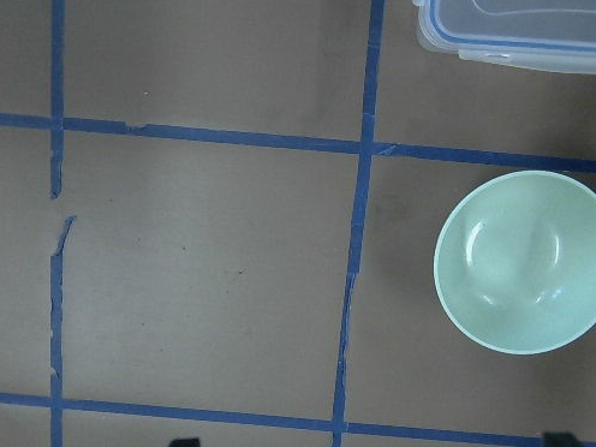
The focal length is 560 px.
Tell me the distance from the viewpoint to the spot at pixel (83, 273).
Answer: Depth: 476 mm.
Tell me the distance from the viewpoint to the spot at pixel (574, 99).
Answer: Depth: 430 mm.
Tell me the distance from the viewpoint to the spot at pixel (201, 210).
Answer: Depth: 462 mm.
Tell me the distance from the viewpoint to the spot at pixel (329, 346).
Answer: Depth: 472 mm.
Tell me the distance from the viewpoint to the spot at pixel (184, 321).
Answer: Depth: 477 mm.
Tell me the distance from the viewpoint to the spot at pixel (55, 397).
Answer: Depth: 495 mm.
